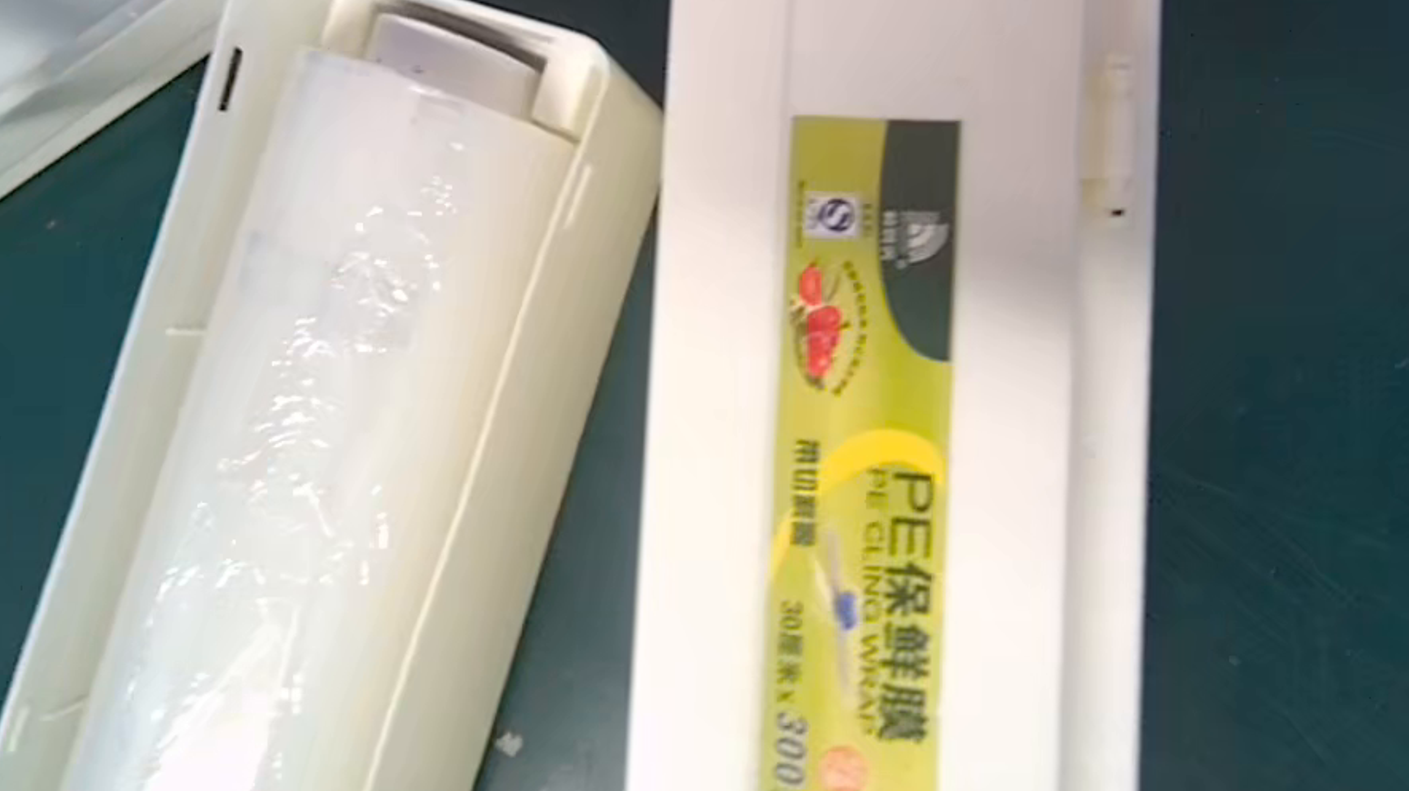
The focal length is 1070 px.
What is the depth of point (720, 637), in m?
0.181
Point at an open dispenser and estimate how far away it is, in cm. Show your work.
Pixel: (530, 377)
Edge pixels: (56, 556), (501, 696)
Size in the image = sqrt((501 - 56)^2 + (696 - 556)^2) = 467 px
Actual size ≈ 10.1 cm
Distance from the camera = focal length * actual size / size in the image = 1070 * 10.1 / 467 = 23.1 cm
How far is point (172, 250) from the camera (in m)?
0.232
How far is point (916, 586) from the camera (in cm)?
17.8
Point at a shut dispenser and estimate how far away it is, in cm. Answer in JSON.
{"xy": [710, 377], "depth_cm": 18.4}
